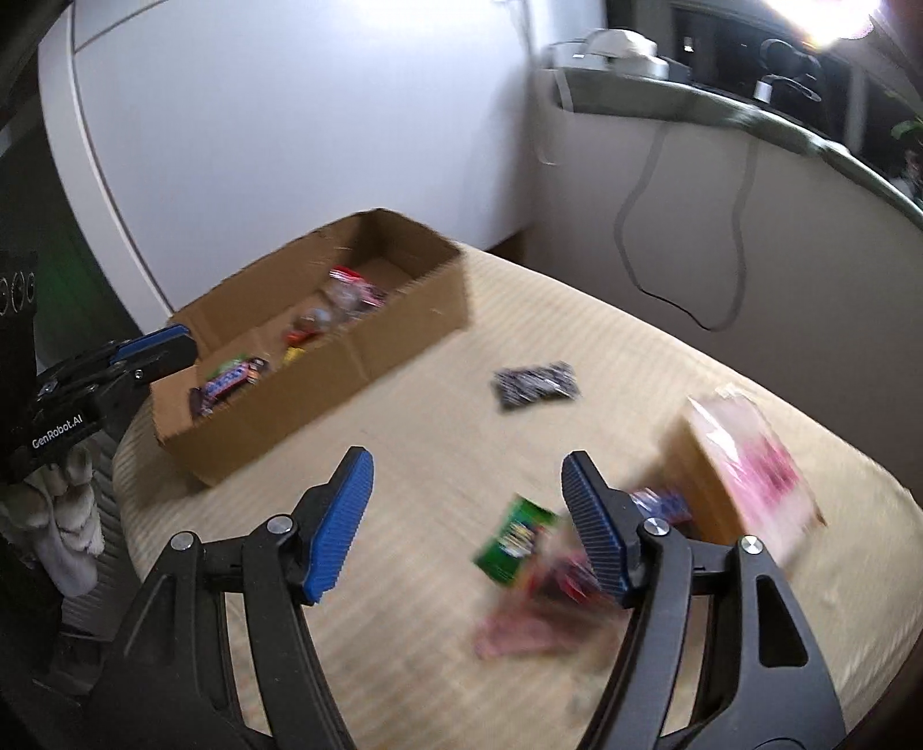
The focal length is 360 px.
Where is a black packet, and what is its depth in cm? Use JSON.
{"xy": [537, 384], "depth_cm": 23.0}
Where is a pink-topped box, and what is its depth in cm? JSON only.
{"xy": [745, 468], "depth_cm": 13.2}
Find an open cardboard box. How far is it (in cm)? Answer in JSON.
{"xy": [323, 375], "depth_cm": 21.6}
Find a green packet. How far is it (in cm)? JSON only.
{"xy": [514, 540], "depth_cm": 17.0}
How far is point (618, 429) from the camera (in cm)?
20.8
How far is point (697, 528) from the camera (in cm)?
14.1
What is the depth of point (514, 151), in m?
0.53
